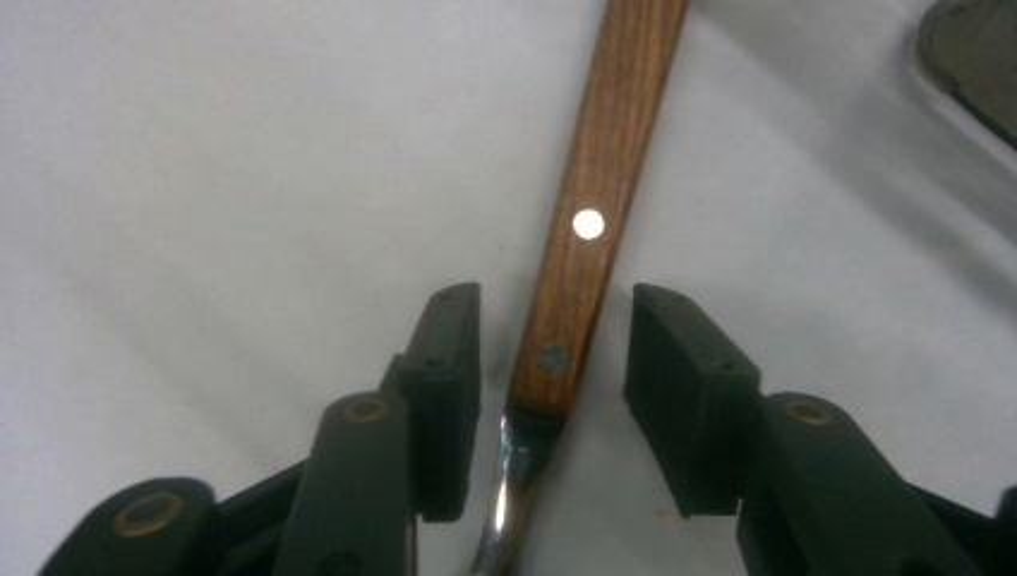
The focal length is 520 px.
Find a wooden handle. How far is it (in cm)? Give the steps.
Position in the image: (641, 27)
Opposite edges: (559, 192), (626, 211)
Span in the image = sqrt((626 - 559)^2 + (211 - 192)^2) = 70 px
True span: about 1.4 cm
Distance = focal length * true span / span in the image = 520 * 1.4 / 70 = 10.4 cm
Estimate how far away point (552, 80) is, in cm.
11.5
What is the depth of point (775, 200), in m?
0.111
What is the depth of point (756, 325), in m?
0.111
